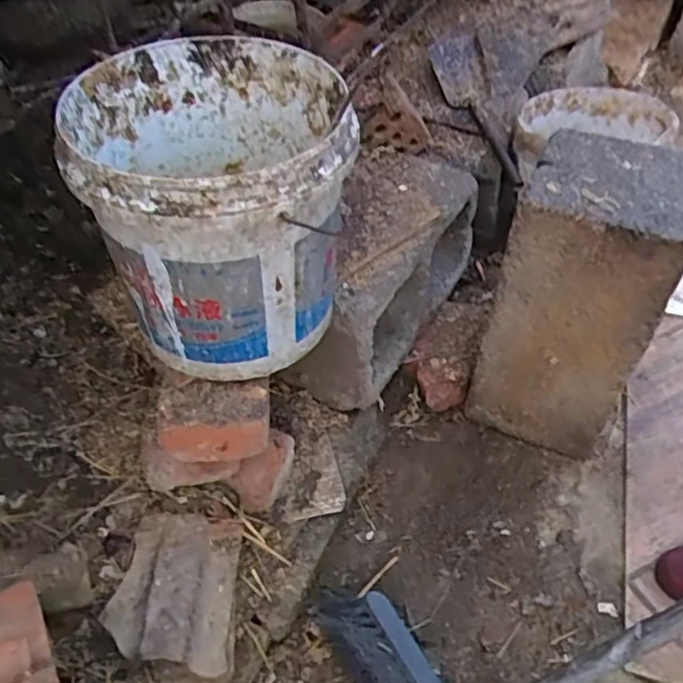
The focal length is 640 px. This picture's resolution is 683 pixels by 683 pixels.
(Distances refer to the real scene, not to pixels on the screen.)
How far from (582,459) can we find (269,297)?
21.02 inches

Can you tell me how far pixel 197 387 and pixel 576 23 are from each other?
1.020 m

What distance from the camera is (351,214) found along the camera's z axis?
878 millimetres

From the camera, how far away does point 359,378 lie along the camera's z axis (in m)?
0.840

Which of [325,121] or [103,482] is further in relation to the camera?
[103,482]

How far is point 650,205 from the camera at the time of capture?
66.5 cm

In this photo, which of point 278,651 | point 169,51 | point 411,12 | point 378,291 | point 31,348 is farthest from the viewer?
point 411,12

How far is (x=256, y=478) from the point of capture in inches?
28.63

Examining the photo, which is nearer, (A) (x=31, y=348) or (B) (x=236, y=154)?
(B) (x=236, y=154)

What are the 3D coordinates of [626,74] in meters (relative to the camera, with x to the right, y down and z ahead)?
(0.705, -0.662, 1.593)

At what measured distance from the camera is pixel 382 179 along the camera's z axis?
0.940 m

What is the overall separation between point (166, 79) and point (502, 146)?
0.606 metres

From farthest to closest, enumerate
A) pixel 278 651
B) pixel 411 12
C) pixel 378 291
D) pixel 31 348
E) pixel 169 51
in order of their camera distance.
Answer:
pixel 411 12, pixel 31 348, pixel 378 291, pixel 278 651, pixel 169 51

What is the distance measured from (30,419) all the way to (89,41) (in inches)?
17.22

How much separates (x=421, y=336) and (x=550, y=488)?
285 mm

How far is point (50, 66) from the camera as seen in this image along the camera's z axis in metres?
0.642

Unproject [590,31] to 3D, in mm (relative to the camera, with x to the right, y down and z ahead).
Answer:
(475, -591, 1227)

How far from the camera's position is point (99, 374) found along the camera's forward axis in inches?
34.52

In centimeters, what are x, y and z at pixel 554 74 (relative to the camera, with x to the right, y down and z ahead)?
(38.6, -48.4, 116.4)

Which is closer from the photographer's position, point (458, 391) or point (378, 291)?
point (378, 291)

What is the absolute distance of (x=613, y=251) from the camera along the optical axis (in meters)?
0.667

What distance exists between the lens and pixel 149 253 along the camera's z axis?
0.555m

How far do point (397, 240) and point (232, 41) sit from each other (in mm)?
320
